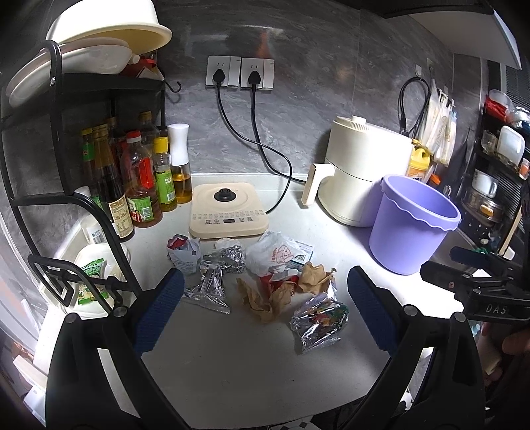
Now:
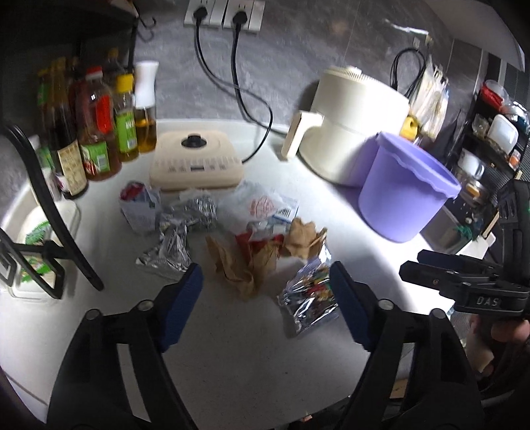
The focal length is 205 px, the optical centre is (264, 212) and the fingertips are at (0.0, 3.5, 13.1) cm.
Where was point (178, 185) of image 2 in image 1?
[214, 236]
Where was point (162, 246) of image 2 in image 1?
[203, 285]
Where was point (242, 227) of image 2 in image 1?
[265, 271]
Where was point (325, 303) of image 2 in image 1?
[328, 328]
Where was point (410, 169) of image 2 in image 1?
[408, 212]
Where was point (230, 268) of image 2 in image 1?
[254, 301]
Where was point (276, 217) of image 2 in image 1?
[294, 261]
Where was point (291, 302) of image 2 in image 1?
[301, 327]
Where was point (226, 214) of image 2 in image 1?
[252, 260]
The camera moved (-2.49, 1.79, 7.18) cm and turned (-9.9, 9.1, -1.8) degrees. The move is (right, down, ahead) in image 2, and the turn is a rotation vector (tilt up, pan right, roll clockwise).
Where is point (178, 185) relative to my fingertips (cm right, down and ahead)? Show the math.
Same point in image 1: (214, 236)
Lens distortion: too large to triangulate
Depth ~ 30.7 cm
Right of the camera ~ -13.8 cm
Down from the camera ~ -4.3 cm
From the fingertips = (right, down, depth) - fingertips = (-13.8, -4.3, 30.7) - (0.0, 3.5, 13.1) = (-13.8, -7.8, 17.6) cm
Is that point where the fingertips would close? no
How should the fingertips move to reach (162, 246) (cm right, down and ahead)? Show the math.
Same point in image 1: (203, 285)
Lens distortion: too large to triangulate
Depth ~ 19.8 cm
Right of the camera ~ -11.0 cm
Down from the camera ~ 3.7 cm
From the fingertips = (right, down, depth) - fingertips = (-11.0, 3.7, 19.8) - (0.0, 3.5, 13.1) = (-11.0, 0.2, 6.7) cm
Is that point where the fingertips would close? no
